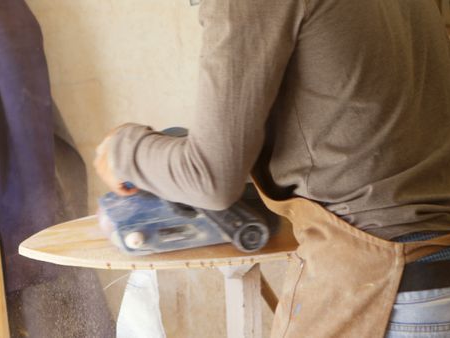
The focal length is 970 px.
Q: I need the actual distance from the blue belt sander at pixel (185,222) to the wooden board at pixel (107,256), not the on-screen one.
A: 16.5 centimetres
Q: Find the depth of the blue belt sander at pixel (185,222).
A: 182.3 centimetres
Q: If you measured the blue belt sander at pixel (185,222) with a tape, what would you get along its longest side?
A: 33.7 centimetres
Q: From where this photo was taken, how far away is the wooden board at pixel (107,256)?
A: 185.0 centimetres
